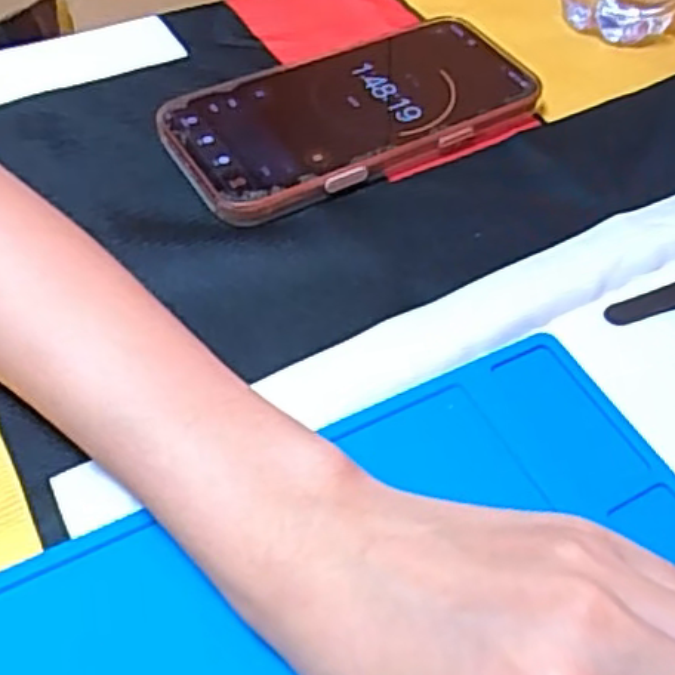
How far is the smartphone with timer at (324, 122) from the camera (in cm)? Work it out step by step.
Edges: (183, 173), (515, 61)
Physical span ≈ 16.0 cm
Apparent span = √((515 − 183)² + (173 − 61)²) = 350 px
Focal length ≈ 870 px
Depth = focal length × physical span / apparent span = 870 × 16.0 / 350 = 39.8 cm
